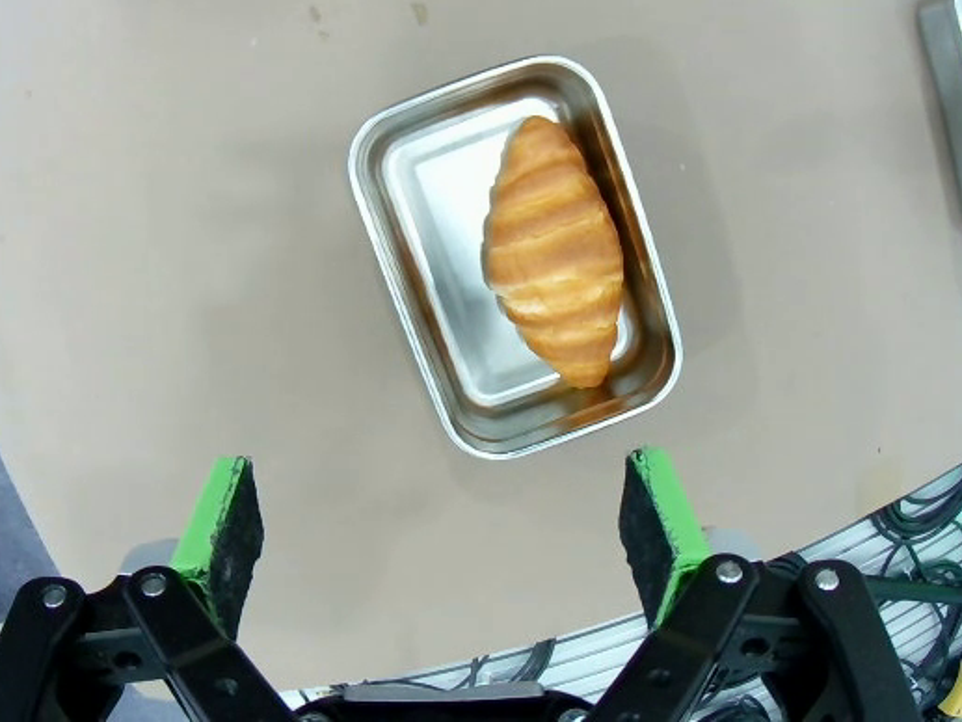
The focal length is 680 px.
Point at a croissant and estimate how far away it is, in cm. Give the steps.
Position in the image: (553, 246)
Endpoints: (553, 123), (553, 367)
Apparent size = 367 − 123 = 244 px
True size ≈ 12.7 cm
Distance = focal length × true size / apparent size = 680 × 12.7 / 244 = 35.4 cm
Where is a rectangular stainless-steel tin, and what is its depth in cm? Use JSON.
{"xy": [425, 159], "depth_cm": 36.4}
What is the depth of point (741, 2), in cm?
33.7
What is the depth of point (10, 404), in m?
0.41
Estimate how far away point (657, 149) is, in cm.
35.6
